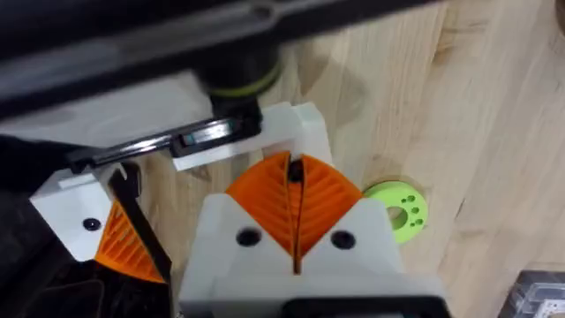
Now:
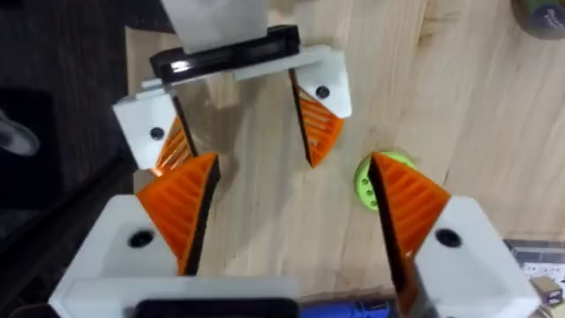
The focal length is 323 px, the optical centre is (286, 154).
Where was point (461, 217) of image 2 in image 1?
on the gripper
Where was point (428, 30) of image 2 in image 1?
[447, 44]
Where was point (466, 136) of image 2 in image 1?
[487, 163]
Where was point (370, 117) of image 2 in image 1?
[373, 144]
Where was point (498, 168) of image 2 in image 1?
[522, 197]
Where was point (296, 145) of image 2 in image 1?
hidden
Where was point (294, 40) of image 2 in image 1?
[252, 118]
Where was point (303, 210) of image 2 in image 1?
hidden
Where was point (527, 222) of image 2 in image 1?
[552, 252]
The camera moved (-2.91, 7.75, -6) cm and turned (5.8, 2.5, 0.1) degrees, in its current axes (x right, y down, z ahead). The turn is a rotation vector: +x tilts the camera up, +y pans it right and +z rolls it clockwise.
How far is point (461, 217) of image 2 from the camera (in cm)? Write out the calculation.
Match in image 1: it moves with the camera, so can't triangulate
Depth by eye ≈ 12.4 cm
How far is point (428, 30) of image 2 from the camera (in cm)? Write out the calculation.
Match in image 1: (447, 44)
Lens distortion: small
Corrected for the turn = (447, 44) rotated by (-5.8, -2.5, -0.1) degrees = (425, 81)
Shift in y = 81 − 30 = 51 px
Pixels from centre = 81 − 154 = -73 px
Depth = (focal length × move down − pixels from centre × move ahead) ÷ shift = (323 × 7.75 − (-73) × (-6)) ÷ 51 = (2503.25 − 438) ÷ 51 = 2065.25 ÷ 51 = 40.5 cm
